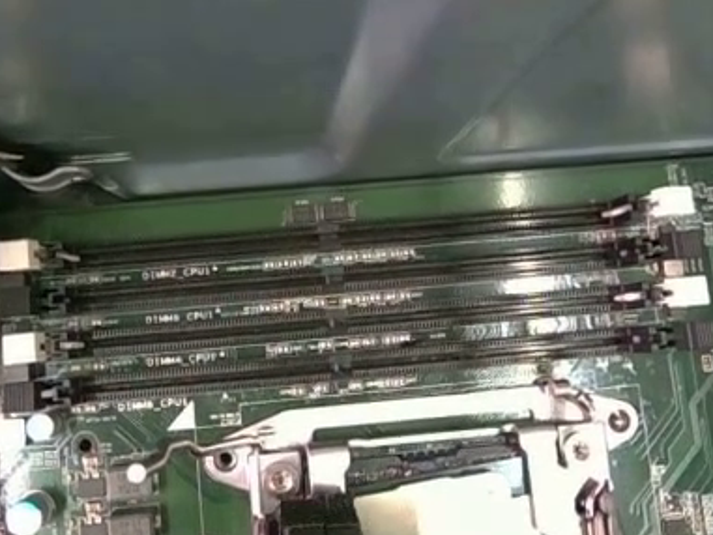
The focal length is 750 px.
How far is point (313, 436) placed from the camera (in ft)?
0.569

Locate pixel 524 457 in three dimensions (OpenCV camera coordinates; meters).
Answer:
(0.038, 0.043, 0.176)

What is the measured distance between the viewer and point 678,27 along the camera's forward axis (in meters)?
0.112

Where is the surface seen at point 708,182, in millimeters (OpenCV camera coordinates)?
(88, -22, 196)

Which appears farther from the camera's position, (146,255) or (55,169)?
(146,255)

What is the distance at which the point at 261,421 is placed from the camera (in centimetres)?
17.4

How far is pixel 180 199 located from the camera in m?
0.176

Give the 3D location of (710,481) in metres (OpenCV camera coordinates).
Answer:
(0.084, 0.051, 0.188)

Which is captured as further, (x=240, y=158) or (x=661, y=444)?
(x=661, y=444)

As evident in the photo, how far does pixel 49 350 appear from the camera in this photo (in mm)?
157

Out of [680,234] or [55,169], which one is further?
[680,234]

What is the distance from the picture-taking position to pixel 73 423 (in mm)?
168

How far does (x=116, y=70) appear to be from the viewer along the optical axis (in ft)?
0.357

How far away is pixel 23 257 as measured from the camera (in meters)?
0.152

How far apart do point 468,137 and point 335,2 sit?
7.5 cm

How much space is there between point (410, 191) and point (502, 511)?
7.7cm

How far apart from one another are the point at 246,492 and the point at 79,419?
4.2 centimetres

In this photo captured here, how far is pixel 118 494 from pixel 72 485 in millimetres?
11

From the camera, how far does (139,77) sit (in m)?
0.112

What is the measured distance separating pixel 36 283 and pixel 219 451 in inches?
2.23
